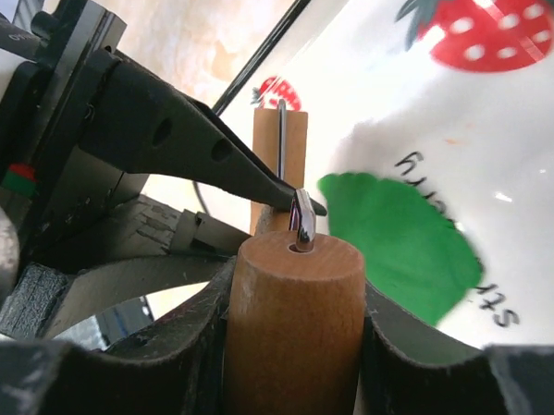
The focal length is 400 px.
How far does the point at (x=431, y=60) lie from the point of view of this shot? Reply in plain English.
The camera is 21.6 cm from the point at (x=431, y=60).

Estimate, in the real 3D scene, the distance from the point at (x=291, y=92) to the point at (x=115, y=147). Reply in plain English.
Around 21.1 cm, point to point.

Where along the depth axis is the point at (x=294, y=244), counting from the camera? Reply in plain English.
I'd estimate 9.3 cm.

From where the camera sits, does the point at (x=291, y=92) lie nearer than the point at (x=537, y=44)?
nope

What's the depth to the point at (x=231, y=94)? Reply in plain English.
31.8 cm, roughly.

Is the point at (x=115, y=147) less than 16 cm from the camera?
yep

